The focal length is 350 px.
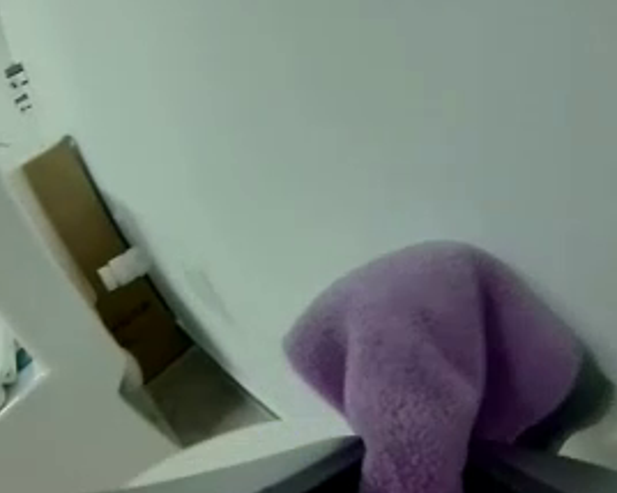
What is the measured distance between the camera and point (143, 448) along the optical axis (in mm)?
623

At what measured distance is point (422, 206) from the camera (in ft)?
0.374

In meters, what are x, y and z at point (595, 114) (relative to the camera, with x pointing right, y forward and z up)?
(0.060, 0.057, 0.031)

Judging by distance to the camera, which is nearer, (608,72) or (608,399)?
(608,72)

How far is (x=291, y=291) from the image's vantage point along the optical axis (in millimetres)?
237

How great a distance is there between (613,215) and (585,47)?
0.041 metres

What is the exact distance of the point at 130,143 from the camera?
370mm

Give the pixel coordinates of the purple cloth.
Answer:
(440, 353)

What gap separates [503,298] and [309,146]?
0.318 feet

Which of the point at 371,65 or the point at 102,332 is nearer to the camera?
the point at 371,65

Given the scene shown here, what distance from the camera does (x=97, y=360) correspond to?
53.3cm

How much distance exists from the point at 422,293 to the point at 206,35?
0.526 ft

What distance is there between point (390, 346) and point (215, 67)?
159 millimetres

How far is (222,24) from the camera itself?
0.492 feet

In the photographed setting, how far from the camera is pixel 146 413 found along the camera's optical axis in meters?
0.675

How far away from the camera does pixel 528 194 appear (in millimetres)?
81

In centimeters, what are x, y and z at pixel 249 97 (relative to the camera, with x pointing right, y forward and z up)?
(-2.9, 16.1, 6.8)

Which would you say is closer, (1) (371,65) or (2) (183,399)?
(1) (371,65)
